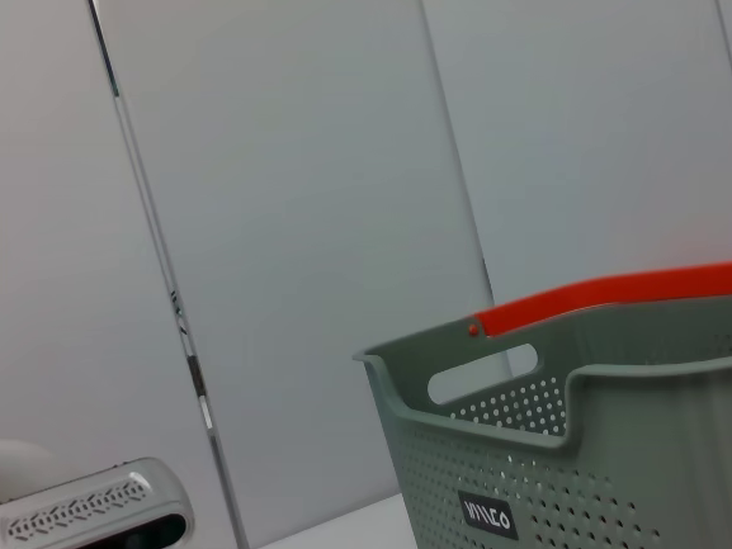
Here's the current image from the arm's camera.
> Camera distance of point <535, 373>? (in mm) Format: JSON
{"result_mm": 667}
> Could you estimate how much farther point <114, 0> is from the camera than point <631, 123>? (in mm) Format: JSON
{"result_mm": 116}
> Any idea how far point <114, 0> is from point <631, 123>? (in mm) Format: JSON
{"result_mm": 516}
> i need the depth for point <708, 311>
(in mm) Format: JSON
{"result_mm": 583}
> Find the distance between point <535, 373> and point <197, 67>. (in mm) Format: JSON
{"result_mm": 464}
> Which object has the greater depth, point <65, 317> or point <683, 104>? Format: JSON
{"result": "point <65, 317>"}
